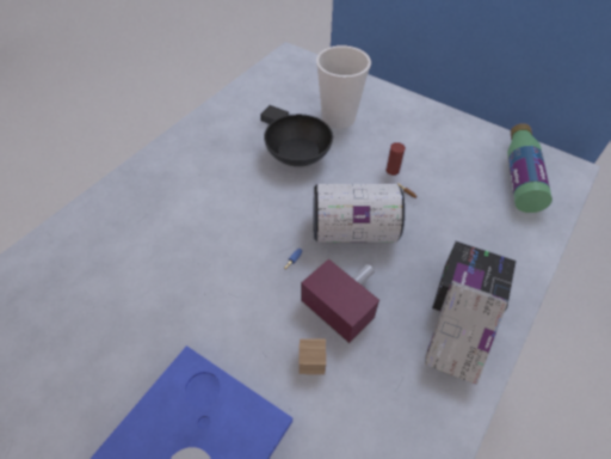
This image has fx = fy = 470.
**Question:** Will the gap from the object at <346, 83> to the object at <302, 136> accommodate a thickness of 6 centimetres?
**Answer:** no

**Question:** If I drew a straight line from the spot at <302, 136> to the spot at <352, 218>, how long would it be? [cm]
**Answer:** approx. 22 centimetres

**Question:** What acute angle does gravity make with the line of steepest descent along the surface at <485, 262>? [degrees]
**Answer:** approx. 90 deg

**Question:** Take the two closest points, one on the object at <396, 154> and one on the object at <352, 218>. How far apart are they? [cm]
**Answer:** approx. 7 centimetres

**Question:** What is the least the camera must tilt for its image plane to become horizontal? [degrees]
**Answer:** approx. 38 deg

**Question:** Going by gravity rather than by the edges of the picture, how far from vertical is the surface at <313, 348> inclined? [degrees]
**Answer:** approx. 90 deg

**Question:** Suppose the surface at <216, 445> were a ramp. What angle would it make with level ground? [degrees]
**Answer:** approx. 0 deg

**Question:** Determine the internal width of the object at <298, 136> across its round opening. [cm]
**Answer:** approx. 10 centimetres

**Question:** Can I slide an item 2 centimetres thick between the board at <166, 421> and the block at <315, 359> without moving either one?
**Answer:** yes

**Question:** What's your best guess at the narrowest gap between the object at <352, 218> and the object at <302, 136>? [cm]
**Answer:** approx. 6 centimetres

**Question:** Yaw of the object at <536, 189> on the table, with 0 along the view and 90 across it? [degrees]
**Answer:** approx. 8 deg

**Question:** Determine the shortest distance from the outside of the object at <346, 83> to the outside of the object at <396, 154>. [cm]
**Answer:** approx. 10 centimetres

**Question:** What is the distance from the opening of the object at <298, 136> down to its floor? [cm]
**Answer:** approx. 3 centimetres

